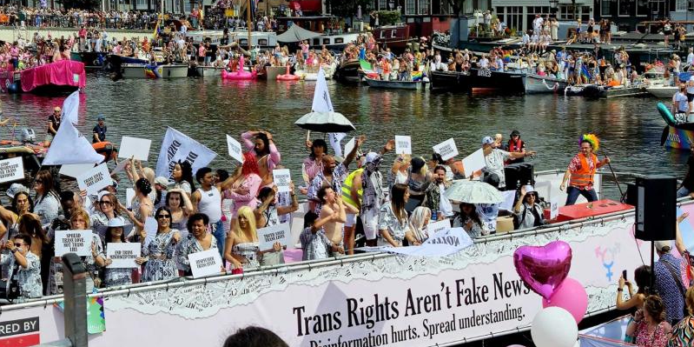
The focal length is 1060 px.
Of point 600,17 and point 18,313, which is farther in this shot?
point 600,17

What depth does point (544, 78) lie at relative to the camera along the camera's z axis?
45657 millimetres

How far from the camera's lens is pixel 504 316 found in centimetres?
1093

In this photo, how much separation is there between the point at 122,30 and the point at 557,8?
97.7 feet

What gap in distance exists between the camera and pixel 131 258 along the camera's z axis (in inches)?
396

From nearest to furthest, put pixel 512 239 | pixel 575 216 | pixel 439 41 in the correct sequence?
pixel 512 239 < pixel 575 216 < pixel 439 41

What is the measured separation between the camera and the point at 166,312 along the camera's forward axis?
914 cm

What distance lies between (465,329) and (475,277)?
1.72ft

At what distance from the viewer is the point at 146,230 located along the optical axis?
455 inches

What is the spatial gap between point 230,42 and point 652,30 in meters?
25.3

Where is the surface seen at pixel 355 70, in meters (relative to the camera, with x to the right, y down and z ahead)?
(0.44, -5.21, 53.87)

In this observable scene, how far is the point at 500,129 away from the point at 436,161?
65.4 ft

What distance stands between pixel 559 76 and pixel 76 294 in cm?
4390

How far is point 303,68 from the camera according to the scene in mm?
56998

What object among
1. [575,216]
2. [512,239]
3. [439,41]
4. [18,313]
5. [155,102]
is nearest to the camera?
[18,313]

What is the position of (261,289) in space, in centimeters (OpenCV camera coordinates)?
(-76, 104, 950)

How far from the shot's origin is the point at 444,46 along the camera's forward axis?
59692 millimetres

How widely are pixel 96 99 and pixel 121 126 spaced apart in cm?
964

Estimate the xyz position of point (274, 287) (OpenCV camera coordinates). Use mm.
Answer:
(-659, 1027, 9574)

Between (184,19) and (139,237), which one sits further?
(184,19)

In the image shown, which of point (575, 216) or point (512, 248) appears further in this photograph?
point (575, 216)

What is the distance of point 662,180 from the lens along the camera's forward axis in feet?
33.3

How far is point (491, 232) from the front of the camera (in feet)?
39.4
